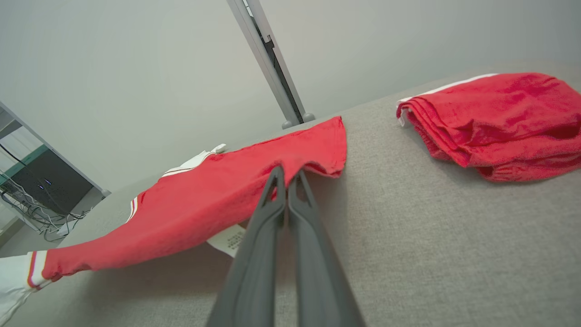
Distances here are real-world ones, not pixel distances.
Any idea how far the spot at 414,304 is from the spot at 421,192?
0.102 m

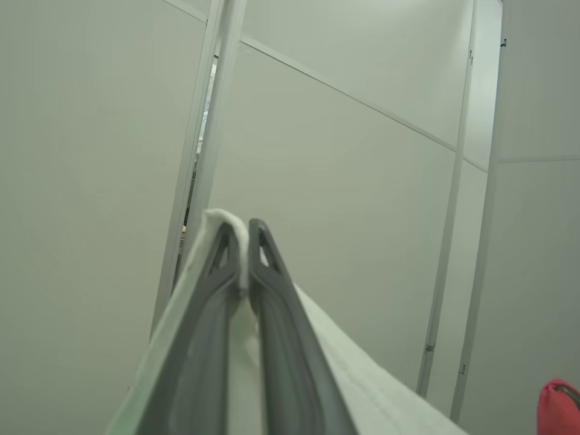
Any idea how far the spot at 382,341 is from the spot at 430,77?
0.957 m

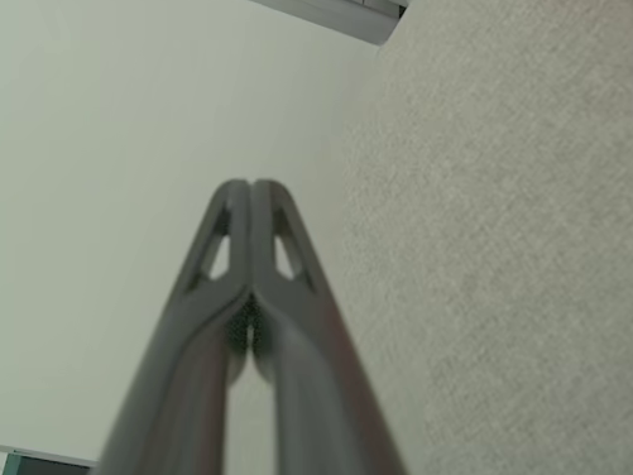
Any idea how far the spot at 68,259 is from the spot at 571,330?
0.828 m

